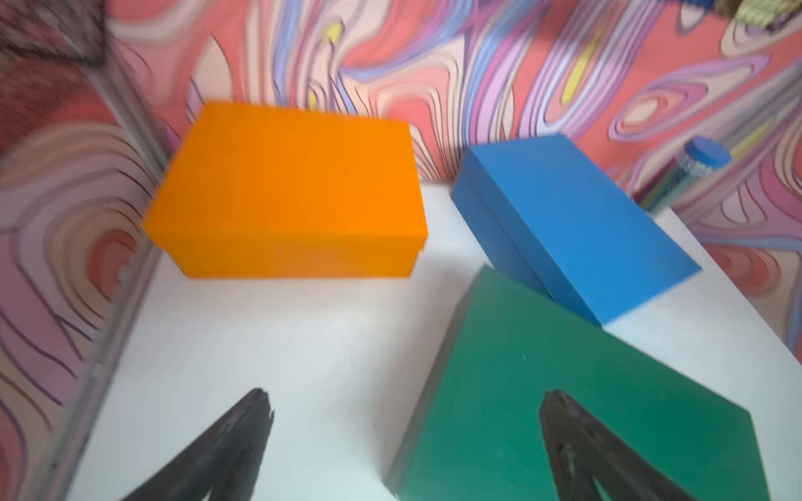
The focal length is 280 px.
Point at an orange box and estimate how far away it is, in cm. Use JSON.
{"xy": [288, 195], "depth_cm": 36.7}
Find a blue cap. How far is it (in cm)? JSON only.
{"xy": [703, 148], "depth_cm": 47.3}
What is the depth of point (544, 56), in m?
0.480
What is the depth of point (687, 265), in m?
0.435
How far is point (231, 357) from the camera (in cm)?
36.3
